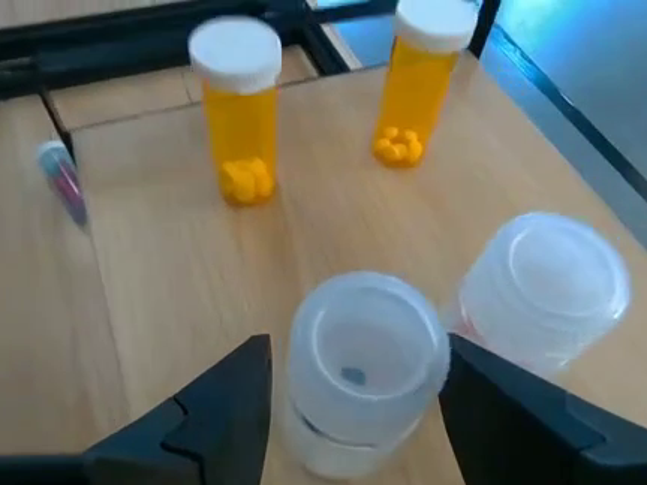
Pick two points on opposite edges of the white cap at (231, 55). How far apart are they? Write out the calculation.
True size ~ 2.6 cm
Opposite edges: (190, 55), (280, 55)
Size in the image = 280 - 190 = 90 px
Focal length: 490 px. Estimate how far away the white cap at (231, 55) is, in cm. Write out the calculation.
Depth = focal length * true size / size in the image = 490 * 2.6 / 90 = 14.2 cm
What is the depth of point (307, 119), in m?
0.214
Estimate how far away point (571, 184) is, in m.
0.205
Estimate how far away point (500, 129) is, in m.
0.220
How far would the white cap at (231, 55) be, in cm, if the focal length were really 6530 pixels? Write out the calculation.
Depth = focal length * true size / size in the image = 6530 * 2.6 / 90 = 188.6 cm
